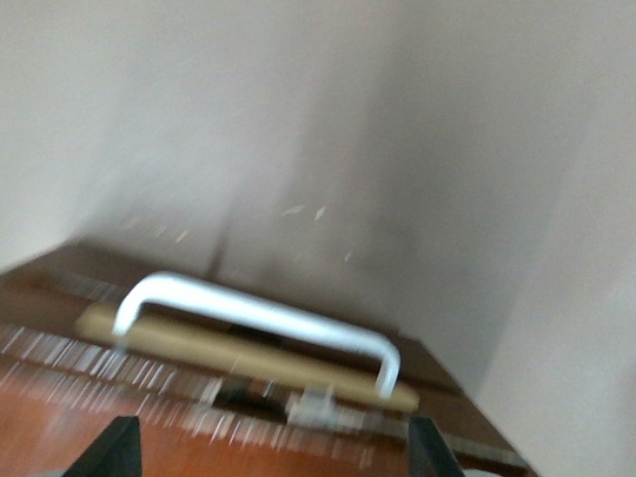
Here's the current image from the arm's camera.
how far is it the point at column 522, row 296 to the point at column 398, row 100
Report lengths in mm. 225 mm.
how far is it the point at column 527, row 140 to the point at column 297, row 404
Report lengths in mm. 331 mm.
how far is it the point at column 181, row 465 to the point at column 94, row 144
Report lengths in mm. 275 mm.
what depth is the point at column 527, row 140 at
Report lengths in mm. 427 mm.
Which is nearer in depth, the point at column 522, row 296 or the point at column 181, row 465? The point at column 181, row 465.
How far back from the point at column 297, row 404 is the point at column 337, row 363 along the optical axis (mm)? 45 mm.
